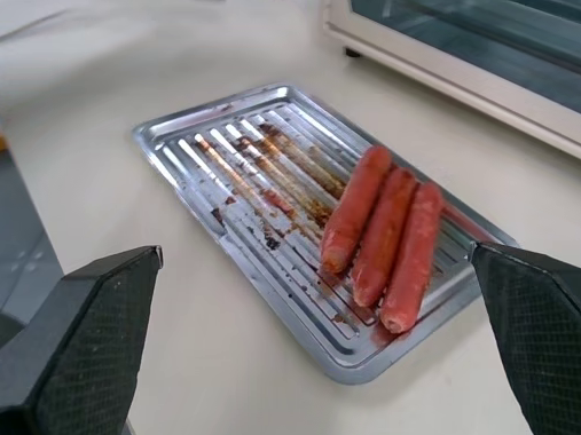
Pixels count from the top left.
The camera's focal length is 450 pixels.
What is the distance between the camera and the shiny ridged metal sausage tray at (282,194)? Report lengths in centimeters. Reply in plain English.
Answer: The range from the camera to the shiny ridged metal sausage tray at (282,194) is 28.8 cm.
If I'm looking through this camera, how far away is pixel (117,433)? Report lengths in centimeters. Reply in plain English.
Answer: Along the camera's viewing axis, pixel (117,433) is 7.5 cm out.
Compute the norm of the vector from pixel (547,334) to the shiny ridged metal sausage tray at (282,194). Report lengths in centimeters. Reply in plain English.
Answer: The 3D distance between pixel (547,334) and the shiny ridged metal sausage tray at (282,194) comes to 22.3 cm.
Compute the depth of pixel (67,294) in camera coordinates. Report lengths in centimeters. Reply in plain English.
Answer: Pixel (67,294) is at a depth of 7.2 cm.
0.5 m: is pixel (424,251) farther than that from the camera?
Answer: no
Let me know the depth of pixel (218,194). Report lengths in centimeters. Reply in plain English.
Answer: Measured from the camera, pixel (218,194) is 28.5 cm away.
